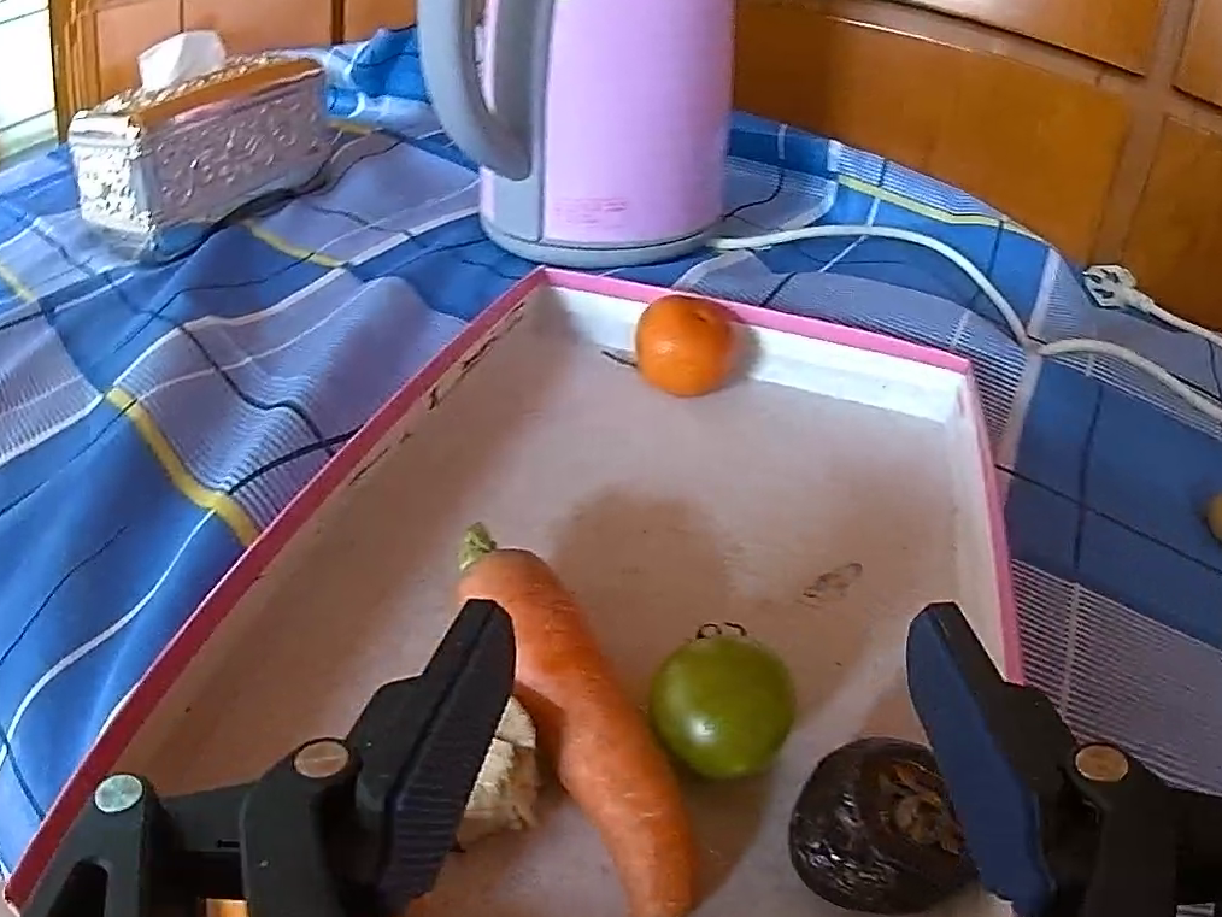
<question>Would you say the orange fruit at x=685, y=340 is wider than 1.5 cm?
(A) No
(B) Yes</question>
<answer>(B) Yes</answer>
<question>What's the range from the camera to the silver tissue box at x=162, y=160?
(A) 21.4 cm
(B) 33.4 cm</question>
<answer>(B) 33.4 cm</answer>
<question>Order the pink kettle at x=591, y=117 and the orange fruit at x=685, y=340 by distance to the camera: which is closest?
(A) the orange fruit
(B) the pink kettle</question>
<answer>(A) the orange fruit</answer>
